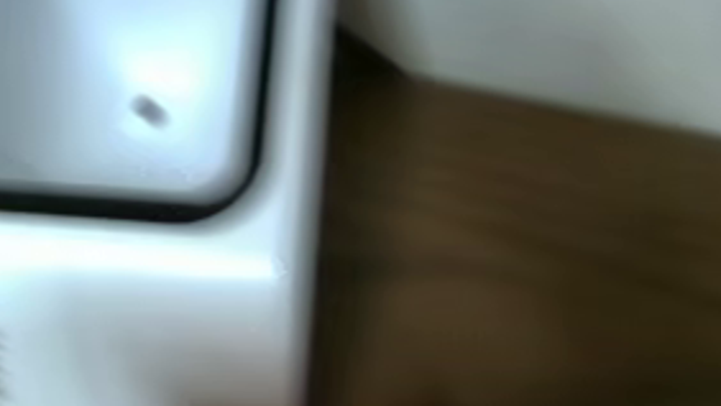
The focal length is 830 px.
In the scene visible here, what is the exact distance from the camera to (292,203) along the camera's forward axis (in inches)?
6.03

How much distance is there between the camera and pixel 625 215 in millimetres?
240

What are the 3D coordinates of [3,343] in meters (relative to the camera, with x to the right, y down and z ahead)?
(-0.069, 0.027, 0.152)

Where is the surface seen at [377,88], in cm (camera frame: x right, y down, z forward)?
(0.4, -3.5, 26.3)

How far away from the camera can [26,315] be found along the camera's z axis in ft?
0.47

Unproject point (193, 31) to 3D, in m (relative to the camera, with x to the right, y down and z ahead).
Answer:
(-0.033, -0.033, 0.164)

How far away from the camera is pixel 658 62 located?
0.24 metres

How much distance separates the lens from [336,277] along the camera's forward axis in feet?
0.73

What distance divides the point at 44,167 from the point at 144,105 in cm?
2.3

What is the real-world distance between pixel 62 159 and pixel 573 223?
0.466ft

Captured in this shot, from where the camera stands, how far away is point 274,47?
163 millimetres

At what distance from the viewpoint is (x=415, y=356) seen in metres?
0.21

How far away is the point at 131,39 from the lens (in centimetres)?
16.4

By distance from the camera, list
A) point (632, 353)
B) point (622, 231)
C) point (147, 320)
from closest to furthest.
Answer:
point (147, 320) → point (632, 353) → point (622, 231)

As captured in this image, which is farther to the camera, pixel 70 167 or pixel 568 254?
pixel 568 254

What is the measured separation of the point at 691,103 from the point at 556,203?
0.05 m

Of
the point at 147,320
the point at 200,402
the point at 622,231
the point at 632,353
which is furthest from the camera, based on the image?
the point at 622,231

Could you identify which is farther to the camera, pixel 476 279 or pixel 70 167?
pixel 476 279

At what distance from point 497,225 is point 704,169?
64 mm

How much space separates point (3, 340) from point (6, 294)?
1.3cm

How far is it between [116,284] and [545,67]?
15.2cm

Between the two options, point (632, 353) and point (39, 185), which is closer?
point (39, 185)

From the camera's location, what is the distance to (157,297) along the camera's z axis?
5.71 inches
